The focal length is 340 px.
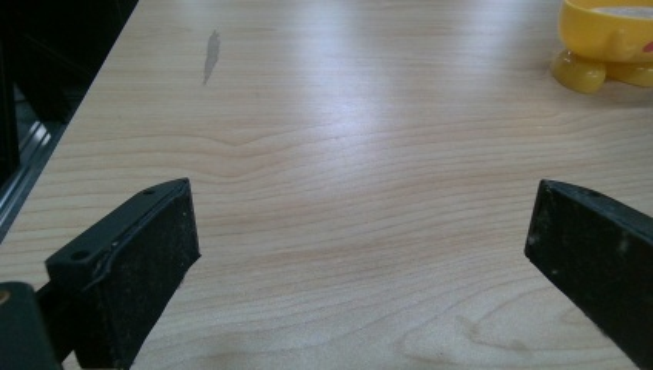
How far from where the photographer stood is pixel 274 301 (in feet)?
0.423

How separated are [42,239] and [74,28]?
4.269ft

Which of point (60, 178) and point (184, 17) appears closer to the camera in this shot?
point (60, 178)

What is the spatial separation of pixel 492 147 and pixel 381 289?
0.401 feet

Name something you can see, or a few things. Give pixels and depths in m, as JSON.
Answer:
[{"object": "dish", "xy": [609, 47], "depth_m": 0.231}]

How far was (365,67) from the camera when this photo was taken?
264 millimetres

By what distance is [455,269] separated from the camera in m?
0.143

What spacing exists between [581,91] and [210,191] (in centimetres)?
28.2

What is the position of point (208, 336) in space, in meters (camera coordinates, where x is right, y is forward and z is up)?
(-0.042, 0.118, -0.054)

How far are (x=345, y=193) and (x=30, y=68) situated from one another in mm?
1332

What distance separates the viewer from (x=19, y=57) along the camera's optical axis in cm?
101.4

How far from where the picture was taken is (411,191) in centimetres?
17.3

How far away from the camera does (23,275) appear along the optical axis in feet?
0.420

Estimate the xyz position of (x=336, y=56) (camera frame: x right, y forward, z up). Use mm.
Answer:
(8, 274, 106)

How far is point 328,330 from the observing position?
0.122m

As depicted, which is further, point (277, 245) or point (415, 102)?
point (415, 102)

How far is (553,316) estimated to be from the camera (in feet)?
0.427

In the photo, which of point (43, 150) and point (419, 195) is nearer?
point (419, 195)
